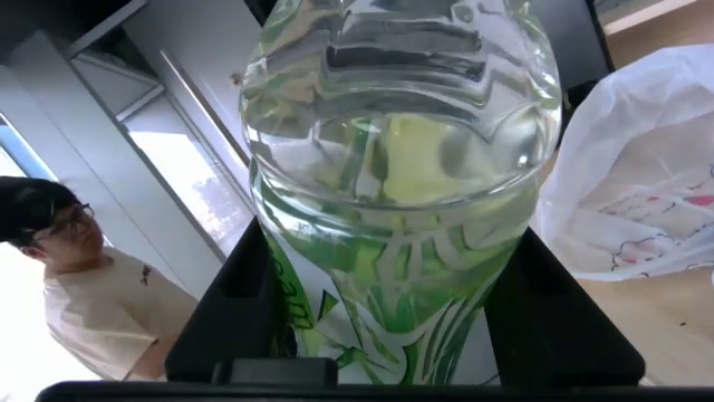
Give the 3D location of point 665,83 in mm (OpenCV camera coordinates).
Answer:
(398, -151, 463)

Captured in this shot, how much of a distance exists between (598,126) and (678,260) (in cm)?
26.4

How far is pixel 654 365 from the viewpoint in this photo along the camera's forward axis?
0.920ft

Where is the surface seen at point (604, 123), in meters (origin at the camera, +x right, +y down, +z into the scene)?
(0.363, -0.113, 0.527)

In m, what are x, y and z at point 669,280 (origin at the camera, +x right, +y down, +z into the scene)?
(0.291, 0.074, 0.334)

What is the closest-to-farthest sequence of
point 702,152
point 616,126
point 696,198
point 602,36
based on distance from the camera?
point 696,198 < point 702,152 < point 616,126 < point 602,36

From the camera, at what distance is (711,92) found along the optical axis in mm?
425

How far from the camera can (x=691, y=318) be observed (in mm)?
292

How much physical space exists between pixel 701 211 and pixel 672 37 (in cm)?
45.3

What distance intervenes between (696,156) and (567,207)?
0.163 meters

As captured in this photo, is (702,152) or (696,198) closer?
(696,198)

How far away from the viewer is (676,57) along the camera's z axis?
1.429 feet

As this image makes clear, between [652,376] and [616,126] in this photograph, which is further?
[616,126]

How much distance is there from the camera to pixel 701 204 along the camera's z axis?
0.389 metres

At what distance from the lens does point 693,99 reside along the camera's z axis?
1.517 feet

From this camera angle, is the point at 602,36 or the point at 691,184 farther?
the point at 602,36

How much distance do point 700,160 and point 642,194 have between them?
0.076 meters

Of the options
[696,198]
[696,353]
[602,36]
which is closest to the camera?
[696,353]

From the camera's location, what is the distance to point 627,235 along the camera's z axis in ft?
1.366

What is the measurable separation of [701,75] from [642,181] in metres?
0.139

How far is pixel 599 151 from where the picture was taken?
52.7 centimetres

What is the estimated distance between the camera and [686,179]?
0.442 metres

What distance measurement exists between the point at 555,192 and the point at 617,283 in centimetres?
16.8
